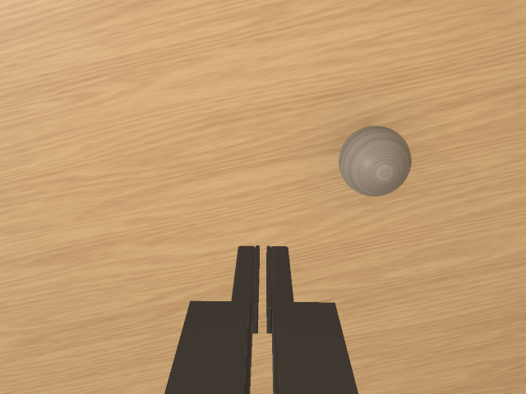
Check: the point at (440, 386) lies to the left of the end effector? no
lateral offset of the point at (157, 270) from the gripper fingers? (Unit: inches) left by 2.7 inches
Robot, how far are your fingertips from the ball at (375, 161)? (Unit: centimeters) roughly 9.4 centimeters
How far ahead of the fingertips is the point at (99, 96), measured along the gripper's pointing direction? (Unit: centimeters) roughly 10.3 centimeters
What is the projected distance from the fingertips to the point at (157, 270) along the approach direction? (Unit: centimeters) roughly 10.8 centimeters
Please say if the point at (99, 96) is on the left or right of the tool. left
